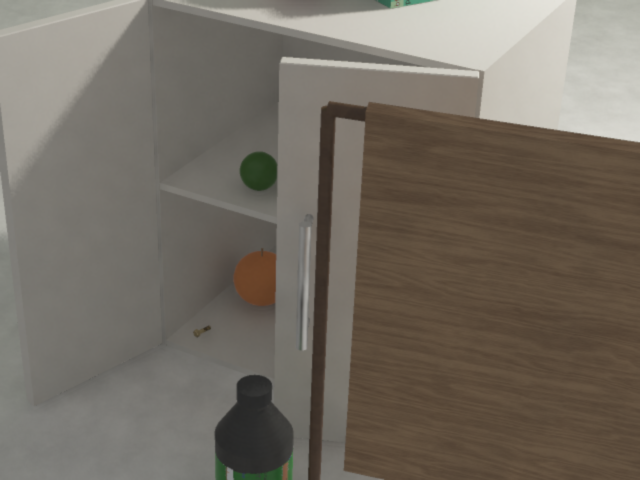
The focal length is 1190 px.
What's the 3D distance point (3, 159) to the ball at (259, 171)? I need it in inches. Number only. 9.9
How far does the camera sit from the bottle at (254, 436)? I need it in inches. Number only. 39.1
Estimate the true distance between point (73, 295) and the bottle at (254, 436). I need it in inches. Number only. 11.9
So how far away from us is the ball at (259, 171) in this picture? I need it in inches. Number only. 46.7
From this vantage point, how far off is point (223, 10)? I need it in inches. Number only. 43.2
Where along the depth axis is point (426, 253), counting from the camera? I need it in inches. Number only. 33.7
